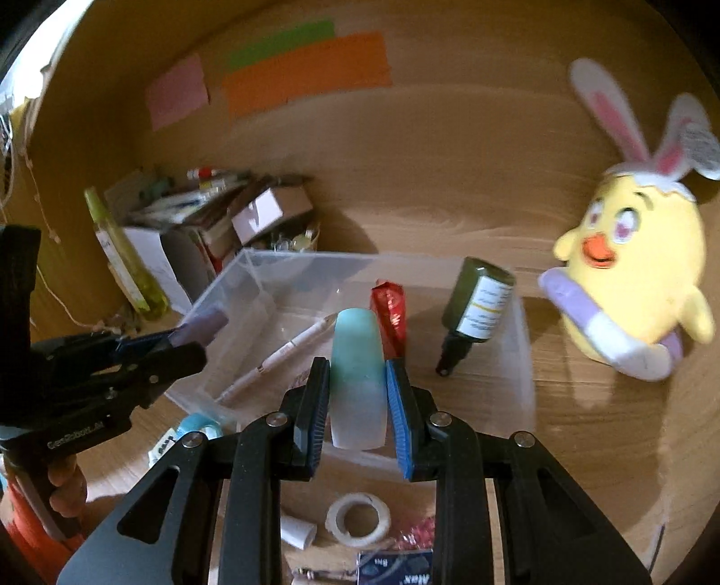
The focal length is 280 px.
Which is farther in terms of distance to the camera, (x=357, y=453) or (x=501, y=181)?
(x=501, y=181)

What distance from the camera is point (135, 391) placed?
0.102 meters

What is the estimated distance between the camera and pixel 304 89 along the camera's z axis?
0.238 m

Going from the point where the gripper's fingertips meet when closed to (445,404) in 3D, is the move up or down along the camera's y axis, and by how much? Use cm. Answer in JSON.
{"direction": "down", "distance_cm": 4.7}

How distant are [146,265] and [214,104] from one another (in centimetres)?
23.7

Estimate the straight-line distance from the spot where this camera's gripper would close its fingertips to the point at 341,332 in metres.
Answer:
0.022

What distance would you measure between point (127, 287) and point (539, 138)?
0.535 metres

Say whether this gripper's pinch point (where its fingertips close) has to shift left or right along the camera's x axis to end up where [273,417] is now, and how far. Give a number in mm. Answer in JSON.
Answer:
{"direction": "left", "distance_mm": 27}

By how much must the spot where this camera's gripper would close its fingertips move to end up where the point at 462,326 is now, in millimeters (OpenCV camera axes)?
(73, -17, 51)

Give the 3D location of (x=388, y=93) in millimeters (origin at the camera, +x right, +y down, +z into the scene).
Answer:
(33, -204, 221)

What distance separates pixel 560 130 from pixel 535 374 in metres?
0.237

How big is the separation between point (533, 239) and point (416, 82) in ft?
0.703

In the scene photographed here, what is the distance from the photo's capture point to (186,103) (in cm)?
27.2

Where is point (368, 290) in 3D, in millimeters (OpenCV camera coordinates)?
(12, -8, 254)

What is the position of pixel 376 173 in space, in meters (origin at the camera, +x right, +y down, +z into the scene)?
(0.024, -0.139, 0.288)

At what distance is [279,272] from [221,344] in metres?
0.093

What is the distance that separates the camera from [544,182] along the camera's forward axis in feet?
0.732

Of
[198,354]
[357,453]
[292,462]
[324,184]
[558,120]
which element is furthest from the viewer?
[324,184]

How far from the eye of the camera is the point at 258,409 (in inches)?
8.63

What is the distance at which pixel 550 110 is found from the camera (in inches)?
6.71

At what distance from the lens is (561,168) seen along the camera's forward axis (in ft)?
0.670

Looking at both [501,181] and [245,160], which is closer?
[501,181]

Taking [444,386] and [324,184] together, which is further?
[324,184]

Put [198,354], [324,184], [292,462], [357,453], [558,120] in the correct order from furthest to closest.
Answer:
[324,184]
[558,120]
[198,354]
[357,453]
[292,462]

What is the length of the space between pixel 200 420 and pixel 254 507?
0.579 ft

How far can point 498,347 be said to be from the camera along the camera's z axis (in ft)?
0.738

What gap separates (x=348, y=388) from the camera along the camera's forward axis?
0.111 m
